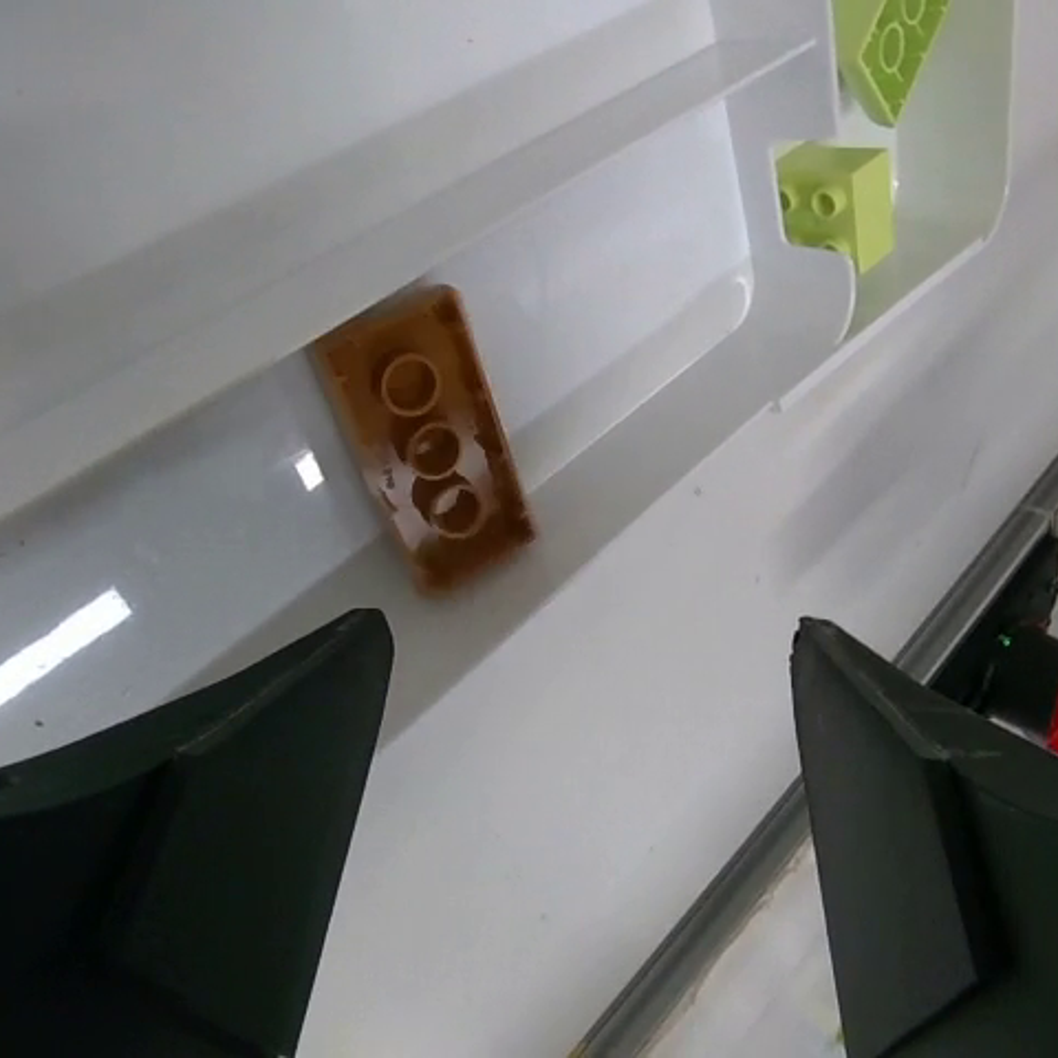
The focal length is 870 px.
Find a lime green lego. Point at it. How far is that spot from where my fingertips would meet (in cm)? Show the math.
Where the fingertips would meet: at (579, 634), depth ≈ 14.9 cm
Lime green lego: at (838, 188), depth ≈ 25.0 cm
Ahead = object depth − fingertip depth = 25.0 − 14.9 = 10.1 cm
Right of the fingertips ≈ 7.1 cm
Down from the fingertips ≈ -11.8 cm
Total distance = √(ahead² + right² + down²) = √(10.1² + 7.1² + (-11.8)²) = 17.1 cm
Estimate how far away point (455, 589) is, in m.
0.20
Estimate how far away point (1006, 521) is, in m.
0.54
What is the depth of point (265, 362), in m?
0.16
